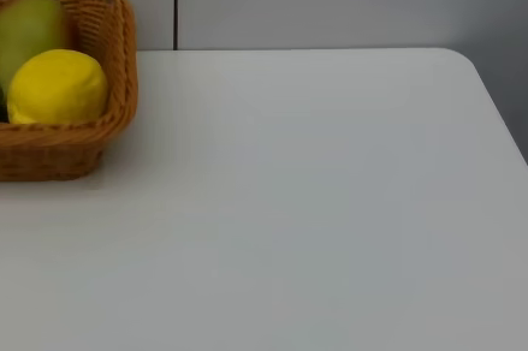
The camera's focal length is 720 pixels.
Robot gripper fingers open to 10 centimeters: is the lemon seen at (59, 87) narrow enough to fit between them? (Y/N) Y
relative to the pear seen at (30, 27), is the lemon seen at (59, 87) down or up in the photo down
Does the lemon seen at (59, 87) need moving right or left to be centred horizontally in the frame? right
